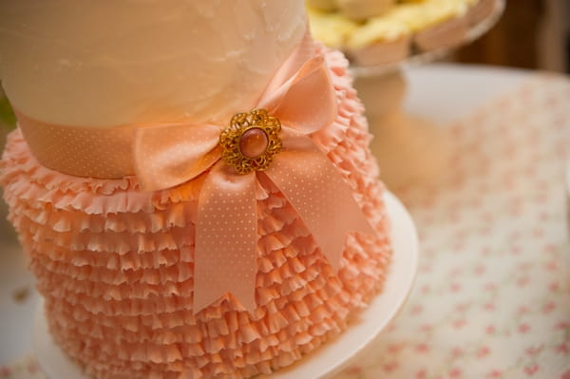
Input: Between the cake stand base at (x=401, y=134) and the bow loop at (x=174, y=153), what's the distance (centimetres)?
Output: ~46.2 centimeters.
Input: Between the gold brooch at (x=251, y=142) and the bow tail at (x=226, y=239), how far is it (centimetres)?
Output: ~5.4 centimeters.
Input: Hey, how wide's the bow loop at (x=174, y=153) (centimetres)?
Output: ~3.2 centimeters.
